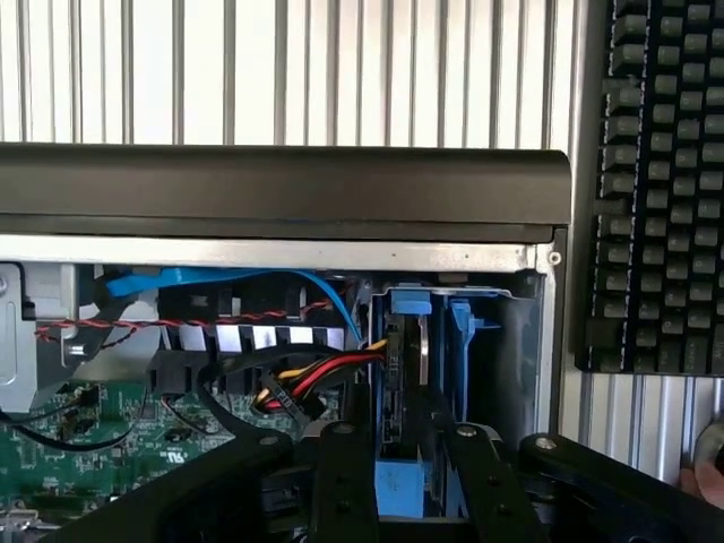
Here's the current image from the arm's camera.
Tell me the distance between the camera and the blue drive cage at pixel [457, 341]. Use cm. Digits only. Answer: 21.8
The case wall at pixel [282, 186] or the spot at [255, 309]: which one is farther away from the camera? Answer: spot at [255, 309]
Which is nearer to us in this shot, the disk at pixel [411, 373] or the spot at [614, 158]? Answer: disk at pixel [411, 373]
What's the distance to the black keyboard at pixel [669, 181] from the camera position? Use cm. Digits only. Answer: 30.6
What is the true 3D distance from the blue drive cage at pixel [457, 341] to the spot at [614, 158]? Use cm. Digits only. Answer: 19.0
